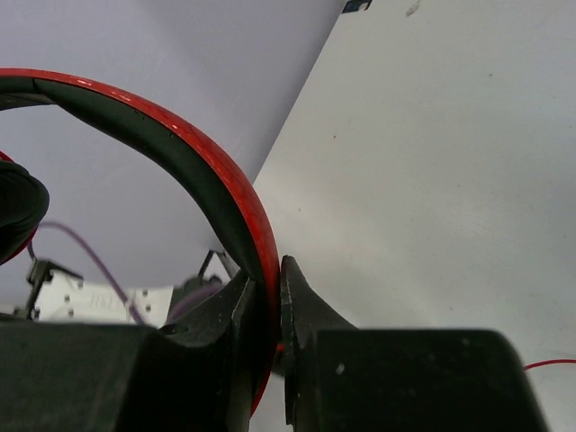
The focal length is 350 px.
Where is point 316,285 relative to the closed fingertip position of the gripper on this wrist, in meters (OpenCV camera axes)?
(0.056, 0.099, 0.482)

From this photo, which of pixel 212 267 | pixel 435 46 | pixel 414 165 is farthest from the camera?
pixel 212 267

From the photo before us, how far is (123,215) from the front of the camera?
34.54 inches

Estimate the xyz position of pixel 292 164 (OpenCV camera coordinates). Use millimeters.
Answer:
(9, -134, 830)

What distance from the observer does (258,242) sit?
0.11 metres

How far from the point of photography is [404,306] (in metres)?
0.48

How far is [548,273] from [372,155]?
1.103 feet

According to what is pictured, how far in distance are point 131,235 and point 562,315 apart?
2.886 feet

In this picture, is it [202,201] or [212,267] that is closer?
[202,201]

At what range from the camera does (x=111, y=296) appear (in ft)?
1.49

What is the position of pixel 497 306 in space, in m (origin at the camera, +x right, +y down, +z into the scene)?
(0.232, 0.094, 0.387)

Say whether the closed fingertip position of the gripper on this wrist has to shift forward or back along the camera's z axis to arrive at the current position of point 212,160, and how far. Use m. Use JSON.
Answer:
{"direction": "back", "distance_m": 0.041}

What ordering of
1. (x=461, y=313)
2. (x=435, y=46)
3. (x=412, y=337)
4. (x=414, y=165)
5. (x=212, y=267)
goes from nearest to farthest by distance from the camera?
(x=412, y=337) → (x=461, y=313) → (x=414, y=165) → (x=435, y=46) → (x=212, y=267)

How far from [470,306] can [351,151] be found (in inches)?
14.24

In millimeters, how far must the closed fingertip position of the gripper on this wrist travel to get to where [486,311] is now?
346

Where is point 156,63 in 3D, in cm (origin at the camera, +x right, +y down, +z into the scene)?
(-29.2, -34.9, 77.2)

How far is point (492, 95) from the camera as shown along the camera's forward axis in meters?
0.47

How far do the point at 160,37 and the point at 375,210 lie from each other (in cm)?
59.4

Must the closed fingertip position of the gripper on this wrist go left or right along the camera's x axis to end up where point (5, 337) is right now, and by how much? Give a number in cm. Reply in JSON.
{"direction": "left", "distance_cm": 2.1}

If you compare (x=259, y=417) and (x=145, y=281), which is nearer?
(x=259, y=417)

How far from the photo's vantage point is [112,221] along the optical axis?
87.0 cm

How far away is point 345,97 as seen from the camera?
0.74 m

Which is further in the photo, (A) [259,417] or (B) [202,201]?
(A) [259,417]

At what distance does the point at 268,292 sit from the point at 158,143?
0.192ft

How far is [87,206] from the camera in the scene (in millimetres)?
828

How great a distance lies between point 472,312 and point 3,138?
888 mm

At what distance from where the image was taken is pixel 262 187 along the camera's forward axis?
2.983 ft
